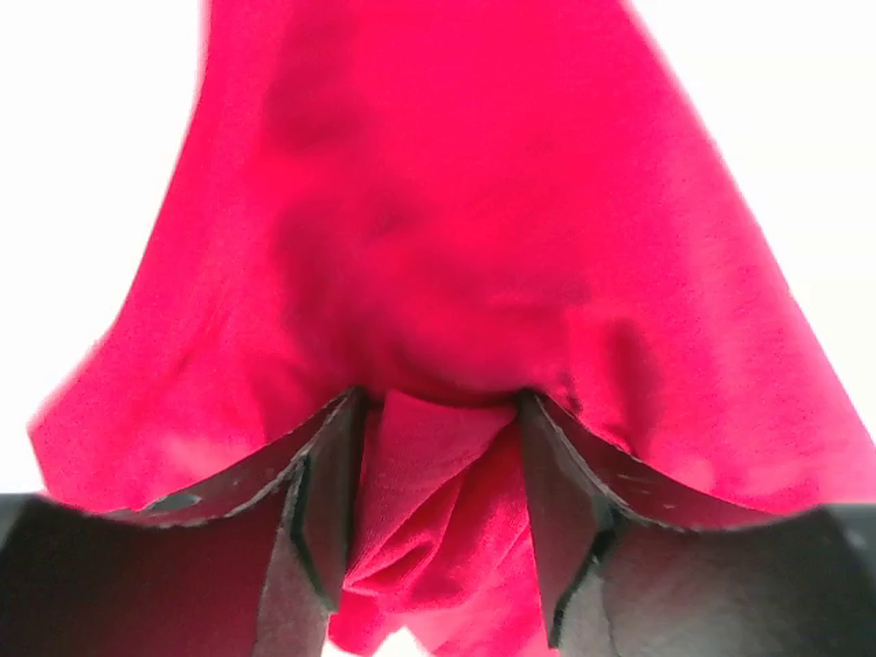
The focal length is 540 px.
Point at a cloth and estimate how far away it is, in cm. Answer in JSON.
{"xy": [448, 205], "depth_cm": 12.5}
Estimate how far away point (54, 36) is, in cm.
11.5
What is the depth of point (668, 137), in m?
0.120
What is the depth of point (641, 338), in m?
0.133
